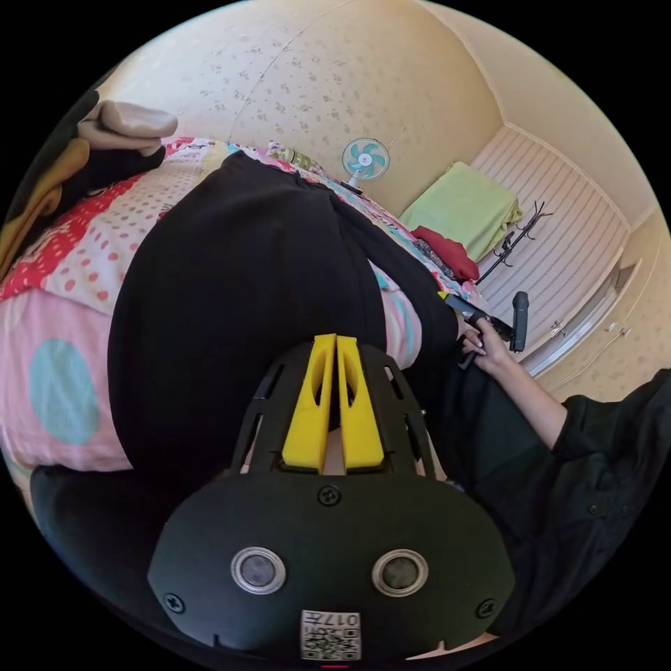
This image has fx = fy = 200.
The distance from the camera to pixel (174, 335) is 0.091 m.
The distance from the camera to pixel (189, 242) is 0.117 m.
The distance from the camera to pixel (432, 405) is 0.488 m.
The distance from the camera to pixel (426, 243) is 0.898 m.
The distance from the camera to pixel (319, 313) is 0.167 m.
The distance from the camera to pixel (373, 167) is 1.192 m.
